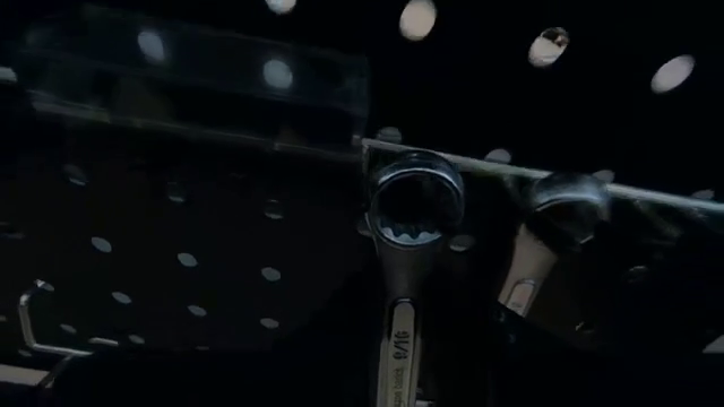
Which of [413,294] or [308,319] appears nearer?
[413,294]

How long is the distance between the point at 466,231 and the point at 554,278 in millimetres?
41

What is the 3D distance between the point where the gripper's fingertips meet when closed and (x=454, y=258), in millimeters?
28

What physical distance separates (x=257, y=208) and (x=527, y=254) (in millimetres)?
84

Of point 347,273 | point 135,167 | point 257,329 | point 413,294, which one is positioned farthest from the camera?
point 257,329

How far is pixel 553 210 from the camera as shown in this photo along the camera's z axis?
0.088 meters

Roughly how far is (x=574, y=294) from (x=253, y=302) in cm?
12.5

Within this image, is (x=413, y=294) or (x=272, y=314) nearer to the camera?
(x=413, y=294)

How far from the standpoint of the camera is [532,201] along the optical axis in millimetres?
90

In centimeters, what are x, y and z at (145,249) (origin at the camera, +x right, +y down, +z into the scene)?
(-8.3, 1.7, 13.8)

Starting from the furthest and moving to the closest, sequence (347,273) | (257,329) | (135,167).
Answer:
(257,329), (347,273), (135,167)

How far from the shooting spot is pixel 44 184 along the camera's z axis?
0.400ft

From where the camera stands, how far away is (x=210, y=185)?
0.118 metres

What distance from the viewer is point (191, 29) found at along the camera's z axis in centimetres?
8.7

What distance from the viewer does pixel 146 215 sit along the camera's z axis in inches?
5.01

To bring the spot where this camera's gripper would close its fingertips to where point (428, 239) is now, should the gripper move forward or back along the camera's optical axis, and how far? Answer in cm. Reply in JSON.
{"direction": "back", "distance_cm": 2.0}

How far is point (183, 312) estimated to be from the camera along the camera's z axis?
16.0 cm

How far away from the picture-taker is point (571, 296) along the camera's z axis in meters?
0.137

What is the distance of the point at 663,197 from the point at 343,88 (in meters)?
0.087

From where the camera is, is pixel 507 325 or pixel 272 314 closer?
pixel 507 325

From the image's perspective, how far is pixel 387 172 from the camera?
0.085 metres

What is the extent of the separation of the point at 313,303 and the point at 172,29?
0.349 feet

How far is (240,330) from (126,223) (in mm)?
68

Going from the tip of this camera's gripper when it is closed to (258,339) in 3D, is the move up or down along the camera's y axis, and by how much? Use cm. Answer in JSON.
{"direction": "down", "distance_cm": 4.4}

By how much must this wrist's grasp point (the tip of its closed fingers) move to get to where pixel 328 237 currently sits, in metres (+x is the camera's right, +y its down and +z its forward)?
(-0.023, -0.007, 0.018)

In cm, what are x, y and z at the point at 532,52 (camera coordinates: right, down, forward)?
(4.0, -3.7, 8.8)

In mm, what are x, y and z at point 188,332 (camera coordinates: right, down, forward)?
(-82, 59, 169)
